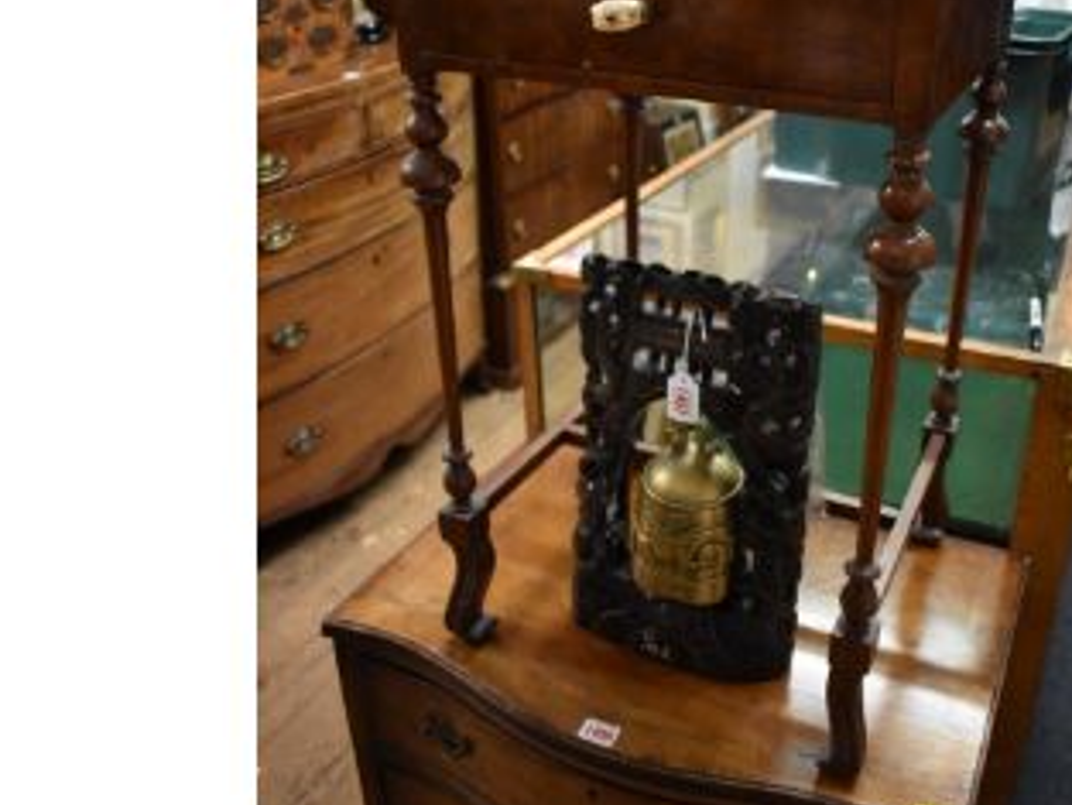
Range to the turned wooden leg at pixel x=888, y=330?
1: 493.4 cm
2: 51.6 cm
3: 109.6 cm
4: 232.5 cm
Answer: 3
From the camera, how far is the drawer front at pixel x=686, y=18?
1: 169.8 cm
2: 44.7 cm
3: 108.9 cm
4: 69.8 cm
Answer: 3
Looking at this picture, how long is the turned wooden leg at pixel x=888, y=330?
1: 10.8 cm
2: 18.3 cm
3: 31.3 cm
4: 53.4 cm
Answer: 4
